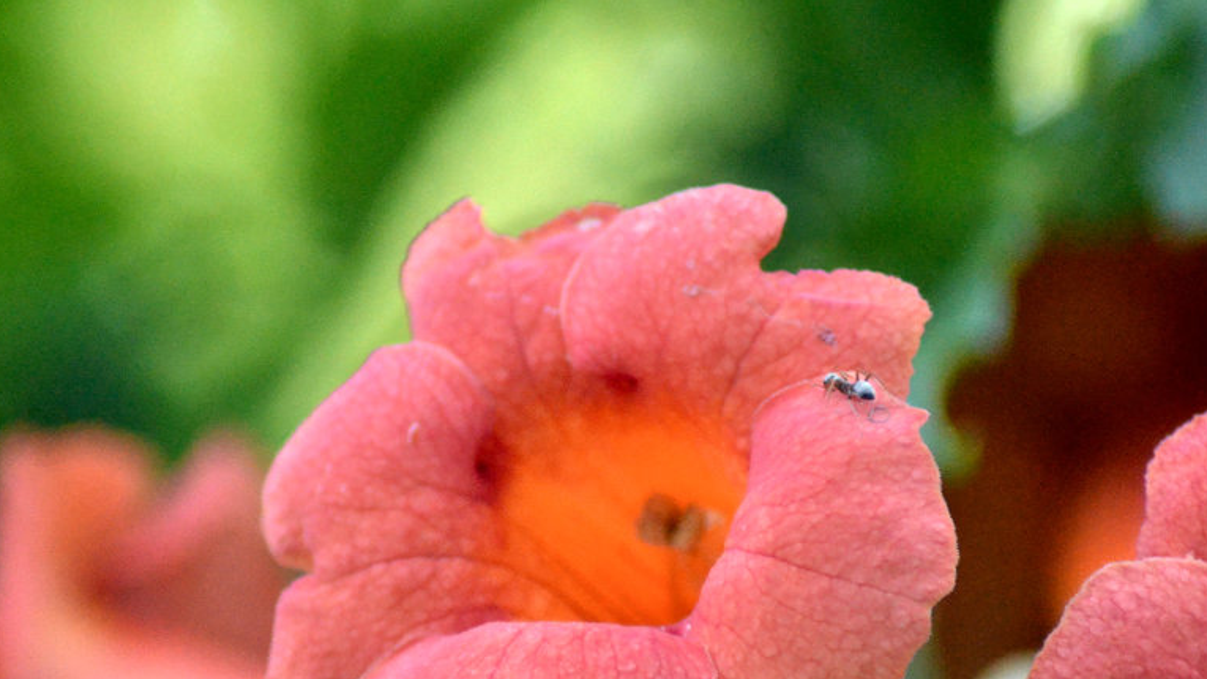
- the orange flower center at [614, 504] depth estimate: 6.5 inches
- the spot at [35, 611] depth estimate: 9.4 inches
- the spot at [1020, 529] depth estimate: 8.5 inches
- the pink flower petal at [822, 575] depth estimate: 5.6 inches
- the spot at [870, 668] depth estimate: 5.5 inches
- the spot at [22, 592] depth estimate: 9.4 inches
